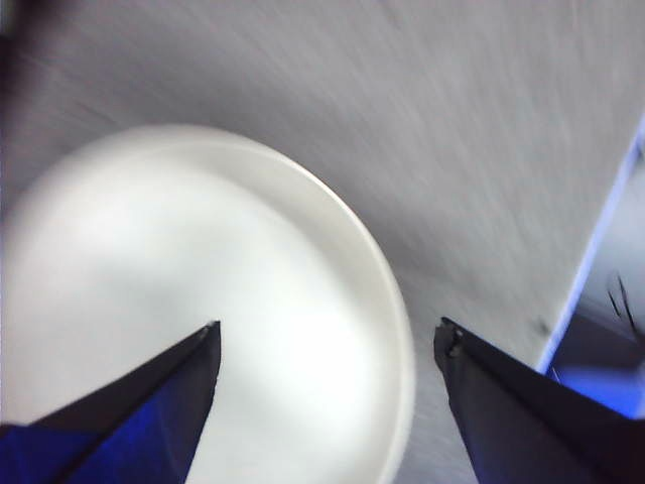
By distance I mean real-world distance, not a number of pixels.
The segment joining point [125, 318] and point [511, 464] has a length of 21 centimeters.
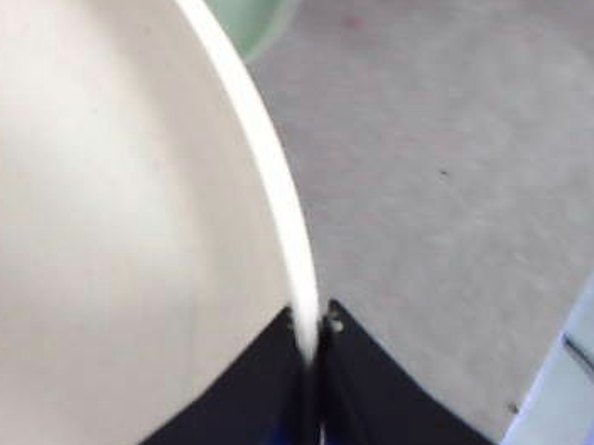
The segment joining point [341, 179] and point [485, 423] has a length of 18 centimeters.
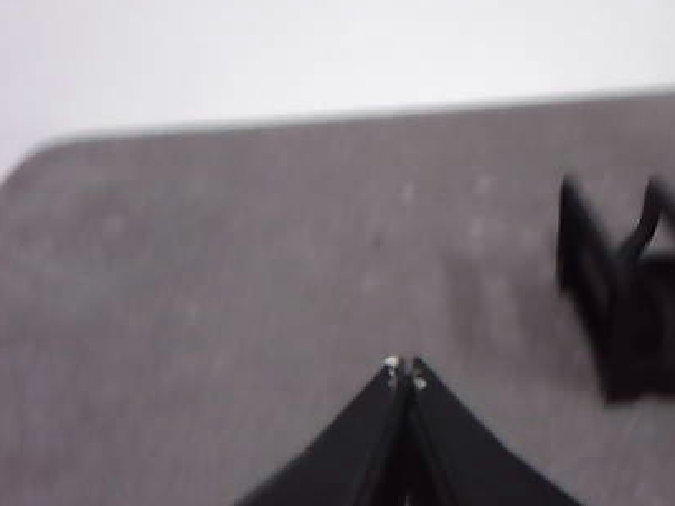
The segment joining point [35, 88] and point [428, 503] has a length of 79 centimeters.
